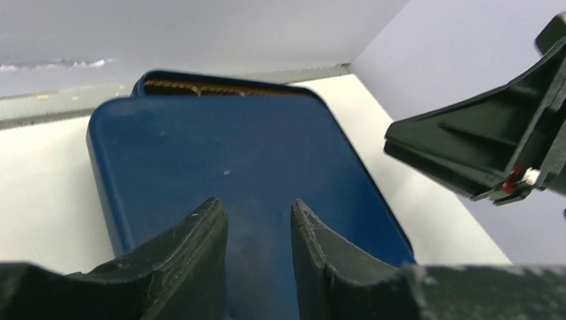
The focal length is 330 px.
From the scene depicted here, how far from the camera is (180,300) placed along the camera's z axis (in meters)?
0.077

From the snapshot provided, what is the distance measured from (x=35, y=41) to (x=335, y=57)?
0.442 meters

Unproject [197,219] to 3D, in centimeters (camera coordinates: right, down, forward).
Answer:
(-2.9, 2.0, 11.1)

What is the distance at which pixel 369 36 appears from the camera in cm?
57.7

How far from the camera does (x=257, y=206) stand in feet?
0.620

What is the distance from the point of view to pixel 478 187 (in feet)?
0.831

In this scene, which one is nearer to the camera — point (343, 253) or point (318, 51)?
point (343, 253)

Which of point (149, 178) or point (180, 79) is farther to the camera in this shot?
point (180, 79)

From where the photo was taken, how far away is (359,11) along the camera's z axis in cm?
48.0

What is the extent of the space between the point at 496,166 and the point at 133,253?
0.734 ft

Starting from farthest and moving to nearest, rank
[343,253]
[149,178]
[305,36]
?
[305,36], [149,178], [343,253]

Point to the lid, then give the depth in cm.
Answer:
[235, 155], 19.8 cm

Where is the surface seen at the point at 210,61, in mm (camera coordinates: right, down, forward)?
(-78, -106, 353)

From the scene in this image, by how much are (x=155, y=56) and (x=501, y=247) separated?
0.589 meters

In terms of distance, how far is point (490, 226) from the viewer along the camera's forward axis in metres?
0.554

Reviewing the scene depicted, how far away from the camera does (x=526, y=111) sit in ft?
0.726

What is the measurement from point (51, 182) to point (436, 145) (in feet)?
0.826

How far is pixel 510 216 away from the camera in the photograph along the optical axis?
533 millimetres
